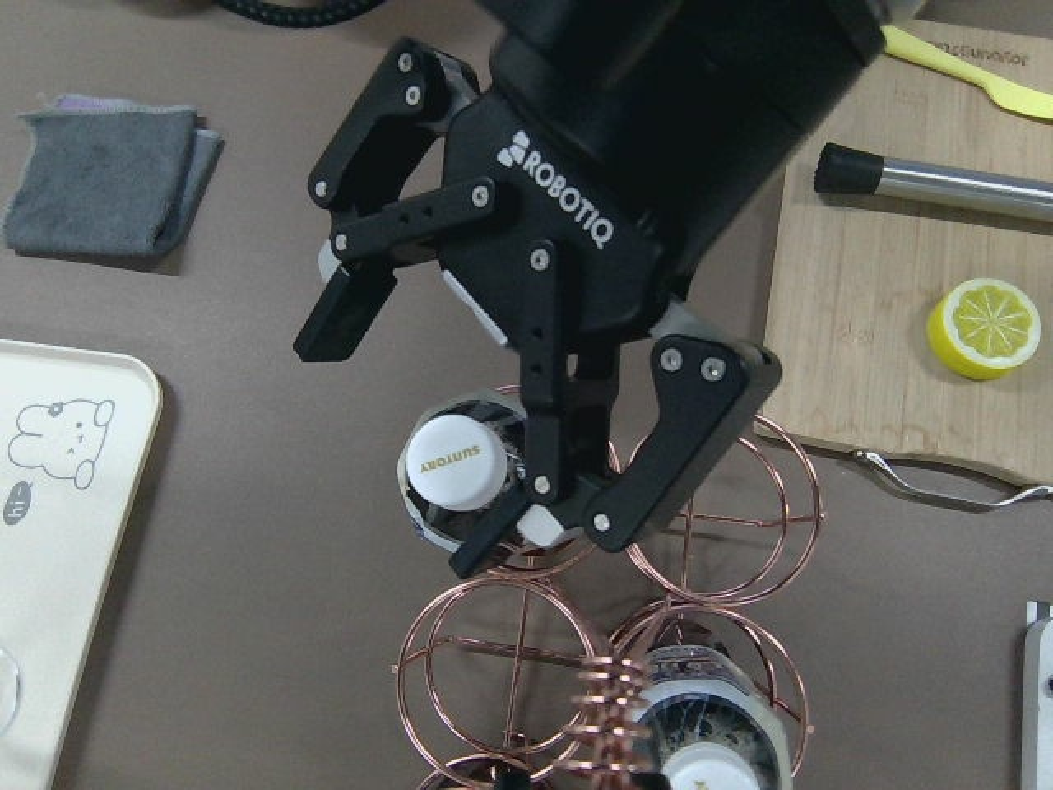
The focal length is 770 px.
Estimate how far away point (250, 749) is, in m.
0.437
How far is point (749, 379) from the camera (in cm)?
17.1
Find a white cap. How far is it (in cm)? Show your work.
Location: (454, 453)
Opposite edges: (457, 415), (457, 511)
Size in pixels = 511 - 415 = 96 px
Actual size ~ 3.0 cm
Distance from the camera = focal length * actual size / size in pixels = 770 * 3.0 / 96 = 24.1 cm
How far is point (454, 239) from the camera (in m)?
0.213
